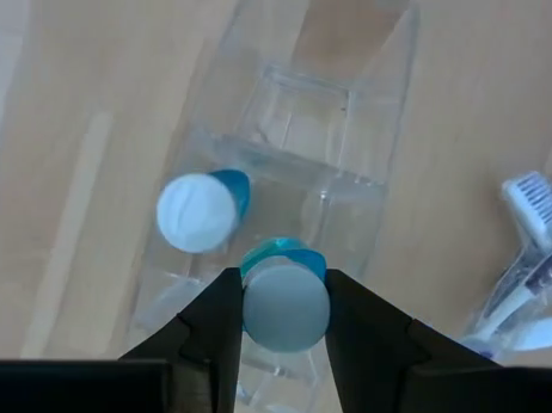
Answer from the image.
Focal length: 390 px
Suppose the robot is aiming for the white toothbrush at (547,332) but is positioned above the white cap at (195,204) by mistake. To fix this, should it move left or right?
right
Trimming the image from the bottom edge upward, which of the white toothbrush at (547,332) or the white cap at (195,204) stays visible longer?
the white cap
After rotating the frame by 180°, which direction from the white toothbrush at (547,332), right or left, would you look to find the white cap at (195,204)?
right
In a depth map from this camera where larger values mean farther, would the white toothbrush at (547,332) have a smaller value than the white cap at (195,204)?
no
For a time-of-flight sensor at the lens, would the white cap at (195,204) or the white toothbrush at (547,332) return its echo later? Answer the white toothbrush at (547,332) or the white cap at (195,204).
the white toothbrush
